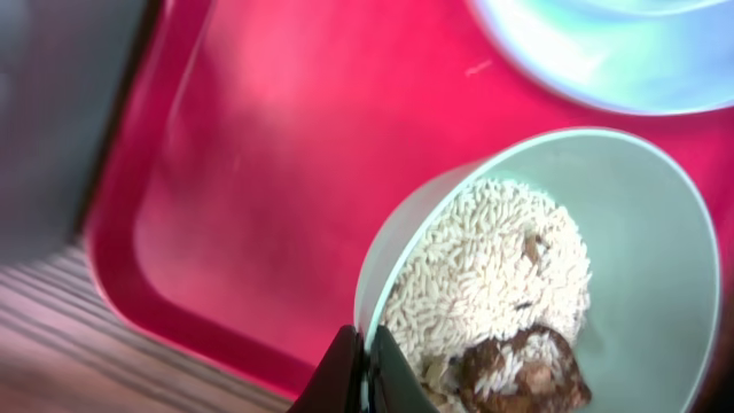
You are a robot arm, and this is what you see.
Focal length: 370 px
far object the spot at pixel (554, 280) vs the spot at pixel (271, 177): spot at pixel (271, 177)
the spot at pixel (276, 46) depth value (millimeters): 204
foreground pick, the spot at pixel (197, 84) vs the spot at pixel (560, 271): spot at pixel (560, 271)
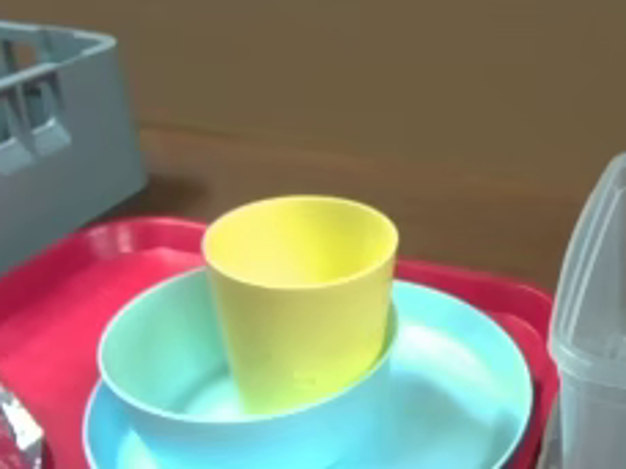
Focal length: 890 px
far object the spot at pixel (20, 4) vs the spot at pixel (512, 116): spot at pixel (20, 4)
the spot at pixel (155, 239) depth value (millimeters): 563
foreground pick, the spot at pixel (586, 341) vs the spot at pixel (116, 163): spot at pixel (586, 341)
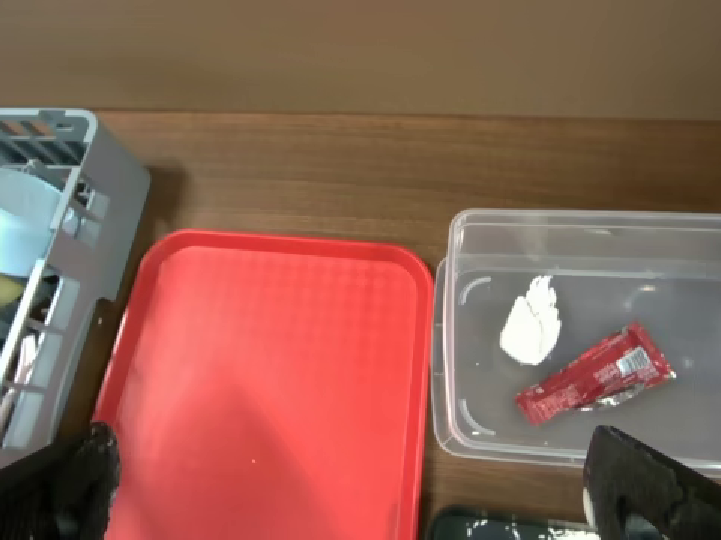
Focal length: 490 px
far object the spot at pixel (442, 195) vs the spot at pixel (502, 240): spot at pixel (442, 195)
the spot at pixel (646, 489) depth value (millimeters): 77
